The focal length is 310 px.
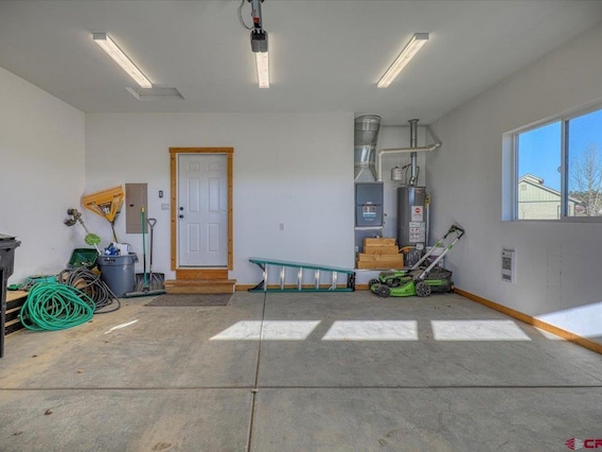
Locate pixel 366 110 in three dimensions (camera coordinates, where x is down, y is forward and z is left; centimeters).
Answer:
(-206, 566, -116)

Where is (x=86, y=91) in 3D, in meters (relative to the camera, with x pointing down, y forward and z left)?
(-2.03, 4.66, 3.25)

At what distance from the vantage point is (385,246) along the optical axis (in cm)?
583

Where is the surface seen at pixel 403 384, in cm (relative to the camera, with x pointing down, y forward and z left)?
(122, 245, -79)

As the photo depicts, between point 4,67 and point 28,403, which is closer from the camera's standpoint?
point 28,403

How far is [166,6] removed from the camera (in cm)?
280

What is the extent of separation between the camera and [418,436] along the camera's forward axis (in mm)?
1874

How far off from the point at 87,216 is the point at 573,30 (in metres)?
7.22

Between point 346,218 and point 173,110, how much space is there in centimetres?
366

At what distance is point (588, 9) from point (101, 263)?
665cm

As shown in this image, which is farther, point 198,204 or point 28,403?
point 198,204

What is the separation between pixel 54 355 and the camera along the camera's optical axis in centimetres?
287

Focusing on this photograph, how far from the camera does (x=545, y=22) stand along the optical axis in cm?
310

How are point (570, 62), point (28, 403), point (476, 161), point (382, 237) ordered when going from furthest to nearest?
1. point (382, 237)
2. point (476, 161)
3. point (570, 62)
4. point (28, 403)

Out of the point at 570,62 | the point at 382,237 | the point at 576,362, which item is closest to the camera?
the point at 576,362

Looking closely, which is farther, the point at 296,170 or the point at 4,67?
the point at 296,170

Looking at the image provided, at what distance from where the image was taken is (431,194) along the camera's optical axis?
6.35 metres

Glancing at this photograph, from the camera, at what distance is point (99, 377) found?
2.49 metres

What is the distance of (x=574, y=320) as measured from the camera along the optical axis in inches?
131

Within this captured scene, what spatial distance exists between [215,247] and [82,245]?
2.31 meters

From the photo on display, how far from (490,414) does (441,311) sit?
7.89ft

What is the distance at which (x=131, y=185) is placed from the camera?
5.61 meters

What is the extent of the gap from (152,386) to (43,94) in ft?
15.7
